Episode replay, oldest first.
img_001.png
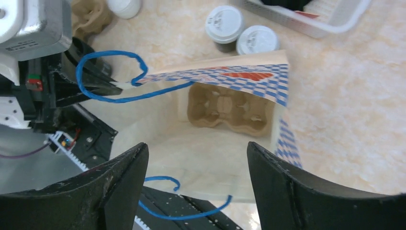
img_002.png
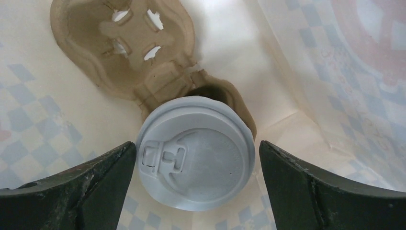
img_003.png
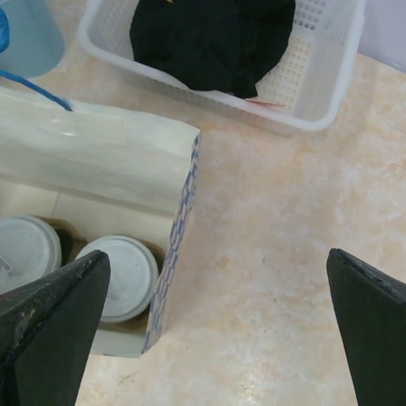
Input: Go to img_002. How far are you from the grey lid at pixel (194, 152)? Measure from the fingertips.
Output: 0.009 metres
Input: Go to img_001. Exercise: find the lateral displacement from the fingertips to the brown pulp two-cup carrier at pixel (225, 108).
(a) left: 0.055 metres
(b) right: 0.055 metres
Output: (b) right: 0.055 metres
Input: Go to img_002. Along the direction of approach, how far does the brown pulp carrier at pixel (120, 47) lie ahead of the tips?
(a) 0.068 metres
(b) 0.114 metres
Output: (b) 0.114 metres
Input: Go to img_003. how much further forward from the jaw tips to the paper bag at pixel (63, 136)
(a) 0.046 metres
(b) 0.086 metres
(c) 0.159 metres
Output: (c) 0.159 metres
